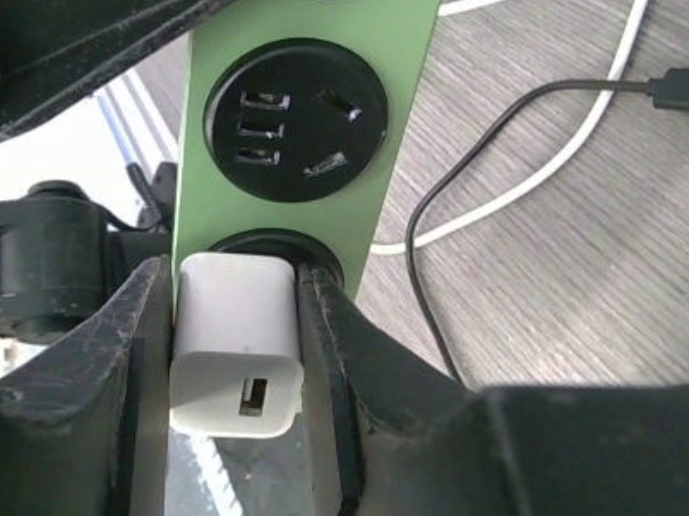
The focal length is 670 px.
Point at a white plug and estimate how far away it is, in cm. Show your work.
Position in the image: (239, 374)
Edges: (232, 435), (244, 256)
Apparent span = sqrt((244 - 232)^2 + (435 - 256)^2) = 179 px
Actual span: about 3.6 cm
Depth = focal length * actual span / apparent span = 670 * 3.6 / 179 = 13.5 cm
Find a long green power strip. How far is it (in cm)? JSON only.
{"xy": [386, 26], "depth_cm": 11.9}
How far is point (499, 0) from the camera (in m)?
0.27
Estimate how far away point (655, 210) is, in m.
0.22
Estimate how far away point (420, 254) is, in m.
0.30
